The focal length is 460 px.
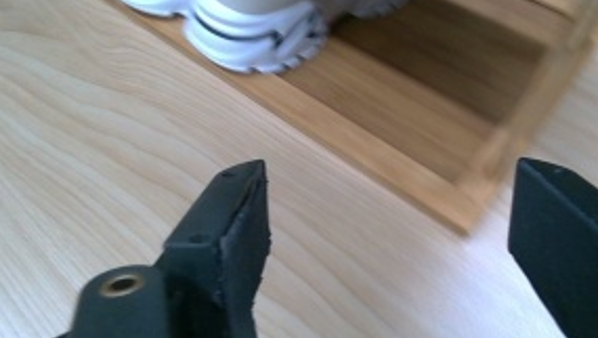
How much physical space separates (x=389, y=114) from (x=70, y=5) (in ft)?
0.87

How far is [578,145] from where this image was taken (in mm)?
271

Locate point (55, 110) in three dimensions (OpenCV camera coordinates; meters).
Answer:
(-0.155, -0.038, 0.312)

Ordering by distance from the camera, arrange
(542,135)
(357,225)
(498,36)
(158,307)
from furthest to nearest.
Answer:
(498,36)
(542,135)
(357,225)
(158,307)

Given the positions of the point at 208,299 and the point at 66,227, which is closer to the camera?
the point at 208,299

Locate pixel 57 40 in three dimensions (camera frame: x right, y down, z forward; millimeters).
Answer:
(-173, -93, 349)

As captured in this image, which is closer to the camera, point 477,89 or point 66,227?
point 66,227

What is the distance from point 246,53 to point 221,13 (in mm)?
28

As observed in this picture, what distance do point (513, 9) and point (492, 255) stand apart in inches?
8.25

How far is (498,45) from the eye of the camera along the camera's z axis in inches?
12.53

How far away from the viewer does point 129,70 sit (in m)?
0.33

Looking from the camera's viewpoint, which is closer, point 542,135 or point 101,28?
point 542,135

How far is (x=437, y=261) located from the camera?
0.784ft

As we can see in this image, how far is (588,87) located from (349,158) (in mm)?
180

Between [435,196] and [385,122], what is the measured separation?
6.0 centimetres

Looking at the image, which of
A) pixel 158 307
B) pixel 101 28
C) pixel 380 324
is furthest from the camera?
pixel 101 28

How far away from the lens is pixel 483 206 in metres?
0.25

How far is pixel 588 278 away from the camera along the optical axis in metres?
0.07

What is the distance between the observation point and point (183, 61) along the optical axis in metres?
0.33

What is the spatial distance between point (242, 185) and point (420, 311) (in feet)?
0.55

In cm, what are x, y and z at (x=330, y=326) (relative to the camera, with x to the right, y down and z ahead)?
(1.6, 7.8, 22.6)

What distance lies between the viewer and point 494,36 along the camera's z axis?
32.3 centimetres

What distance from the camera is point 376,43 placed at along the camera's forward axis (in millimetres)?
326
